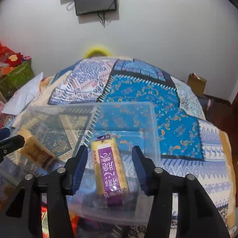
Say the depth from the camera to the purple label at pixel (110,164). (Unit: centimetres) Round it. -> Somewhere near 16 centimetres.
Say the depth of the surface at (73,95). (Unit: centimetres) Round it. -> Somewhere near 32 centimetres.
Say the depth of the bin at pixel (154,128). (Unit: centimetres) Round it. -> Somewhere near 14 centimetres.
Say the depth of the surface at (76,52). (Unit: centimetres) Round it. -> Somewhere near 106 centimetres.
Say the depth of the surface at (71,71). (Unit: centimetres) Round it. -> Somewhere near 40 centimetres.
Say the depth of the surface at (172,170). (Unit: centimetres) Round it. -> Somewhere near 17 centimetres.
